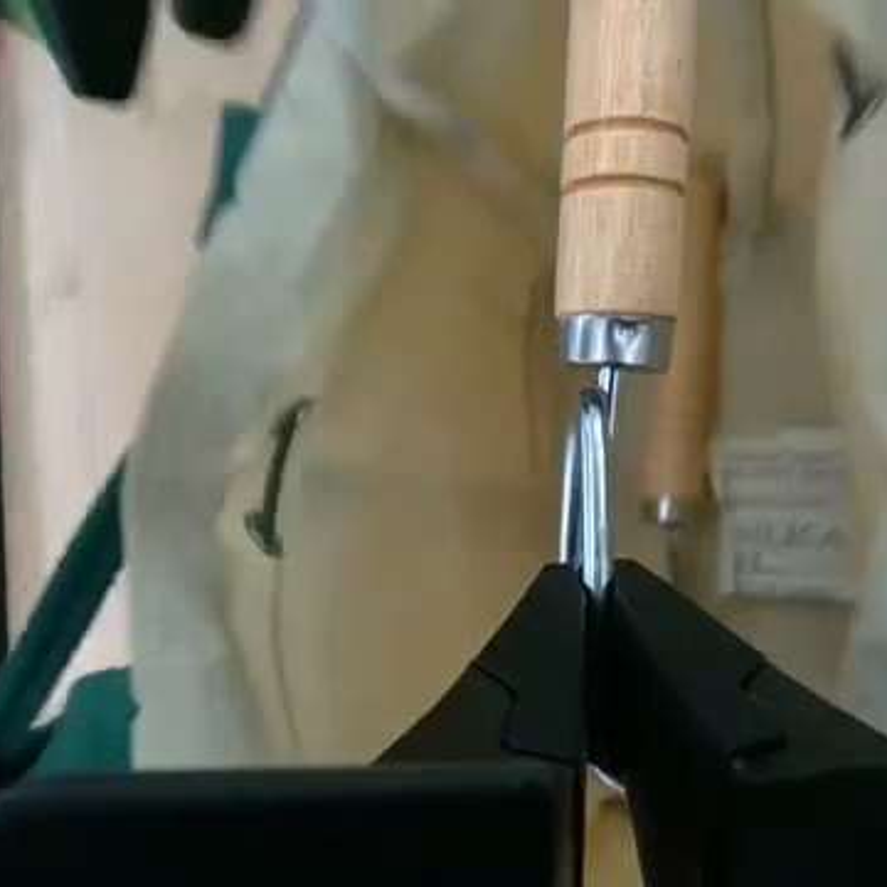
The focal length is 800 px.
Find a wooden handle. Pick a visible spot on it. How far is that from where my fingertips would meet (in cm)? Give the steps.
Where the fingertips would meet: at (581, 591), depth: about 11.0 cm
Wooden handle: at (602, 173), depth: about 10.0 cm
Ahead = object depth - fingertip depth = 10.0 - 11.0 = -1.0 cm
Right of the fingertips: about 0.2 cm
Down from the fingertips: about -5.4 cm
Distance = sqrt(ahead^2 + right^2 + down^2) = sqrt((-1.0)^2 + 0.2^2 + (-5.4)^2) = 5.5 cm
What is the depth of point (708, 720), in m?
0.064
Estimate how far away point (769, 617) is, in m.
0.213
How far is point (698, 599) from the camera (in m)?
0.221
